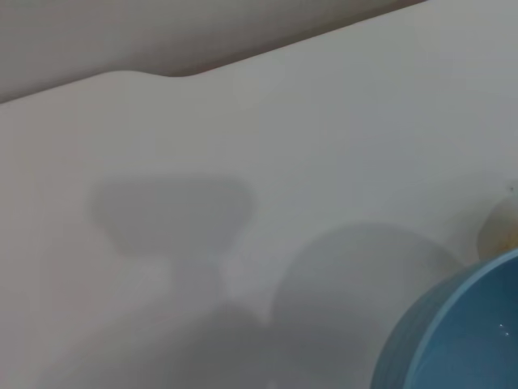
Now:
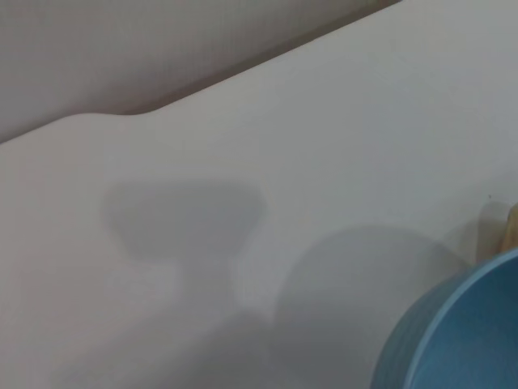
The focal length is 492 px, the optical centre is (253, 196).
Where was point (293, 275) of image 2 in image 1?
[318, 243]
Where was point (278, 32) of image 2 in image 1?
[318, 13]
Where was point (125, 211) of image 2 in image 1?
[160, 165]
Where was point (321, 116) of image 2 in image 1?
[356, 95]
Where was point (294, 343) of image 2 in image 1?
[314, 305]
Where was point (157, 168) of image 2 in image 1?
[193, 129]
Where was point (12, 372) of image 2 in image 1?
[41, 305]
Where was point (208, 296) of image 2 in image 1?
[235, 253]
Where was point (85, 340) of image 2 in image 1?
[114, 282]
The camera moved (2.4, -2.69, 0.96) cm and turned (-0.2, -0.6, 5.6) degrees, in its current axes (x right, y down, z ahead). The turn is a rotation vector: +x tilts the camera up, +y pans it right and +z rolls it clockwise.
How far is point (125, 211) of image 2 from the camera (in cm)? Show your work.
In image 1: (160, 165)
Lens distortion: small
Corrected for the turn = (160, 165) rotated by (0.2, 0.6, -5.6) degrees = (163, 172)
Disparity in y = 172 - 211 = -39 px
Pixels from centre = 172 - 196 = -24 px
Depth = (focal length * move down - pixels from centre * move ahead) / disparity = (492 * (-2.69) - (-24) * 0.96) / (-39) = (-1323.48 - (-23.04)) / (-39) = -1300.44 / (-39) = 33.3 cm
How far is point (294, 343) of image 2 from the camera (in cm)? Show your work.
In image 1: (314, 305)
Lens distortion: small
Corrected for the turn = (314, 305) rotated by (0.2, 0.6, -5.6) degrees = (329, 297)
Disparity in y = 297 - 343 = -46 px
Pixels from centre = 297 - 196 = 101 px
Depth = (focal length * move down - pixels from centre * move ahead) / disparity = (492 * (-2.69) - 101 * 0.96) / (-46) = (-1323.48 - 96.96) / (-46) = -1420.44 / (-46) = 30.9 cm
